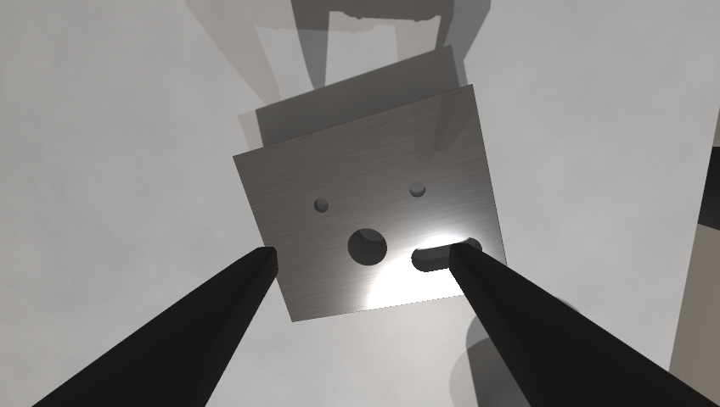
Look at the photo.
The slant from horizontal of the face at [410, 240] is 0°.
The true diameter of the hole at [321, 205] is 0.9 cm.
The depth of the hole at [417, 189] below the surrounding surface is 0.3 cm.
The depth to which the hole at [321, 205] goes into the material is 0.6 cm.
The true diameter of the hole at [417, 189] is 0.9 cm.
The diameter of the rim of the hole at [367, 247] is 2.5 cm.
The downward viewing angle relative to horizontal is 74°.
